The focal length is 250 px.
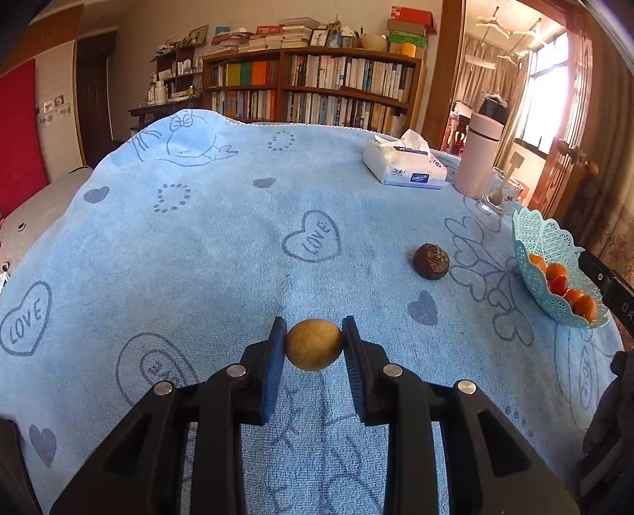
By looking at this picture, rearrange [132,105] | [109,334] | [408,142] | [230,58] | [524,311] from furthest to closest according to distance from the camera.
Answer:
[132,105]
[230,58]
[408,142]
[524,311]
[109,334]

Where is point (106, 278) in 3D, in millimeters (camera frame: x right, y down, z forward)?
(-189, 18, 162)

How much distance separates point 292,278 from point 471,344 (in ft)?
0.543

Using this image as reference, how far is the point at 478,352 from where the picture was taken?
16.6cm

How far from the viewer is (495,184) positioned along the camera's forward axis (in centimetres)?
34.9

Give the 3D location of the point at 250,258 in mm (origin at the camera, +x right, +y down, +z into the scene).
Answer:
(-59, 1, 217)

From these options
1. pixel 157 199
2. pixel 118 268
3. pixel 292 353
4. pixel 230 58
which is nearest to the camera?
pixel 292 353

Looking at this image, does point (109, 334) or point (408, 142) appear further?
point (408, 142)

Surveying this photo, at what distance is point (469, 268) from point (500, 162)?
4.587 m

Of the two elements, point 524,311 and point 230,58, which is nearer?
point 524,311

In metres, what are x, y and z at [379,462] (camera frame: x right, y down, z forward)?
(0.037, 0.120, 0.104)

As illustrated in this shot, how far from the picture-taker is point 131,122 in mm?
2681

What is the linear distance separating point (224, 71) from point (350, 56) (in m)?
1.049

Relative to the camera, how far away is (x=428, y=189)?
0.377 metres

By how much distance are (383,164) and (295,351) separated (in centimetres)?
32.6

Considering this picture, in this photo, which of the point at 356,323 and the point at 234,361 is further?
the point at 356,323

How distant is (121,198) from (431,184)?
0.452 meters

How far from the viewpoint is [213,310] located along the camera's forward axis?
0.172 metres

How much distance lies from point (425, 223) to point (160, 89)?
266.9cm

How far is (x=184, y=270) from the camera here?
7.69 inches

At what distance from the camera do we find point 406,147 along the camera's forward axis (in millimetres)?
370

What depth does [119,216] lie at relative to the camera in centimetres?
20.3

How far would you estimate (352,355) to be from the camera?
0.293 feet
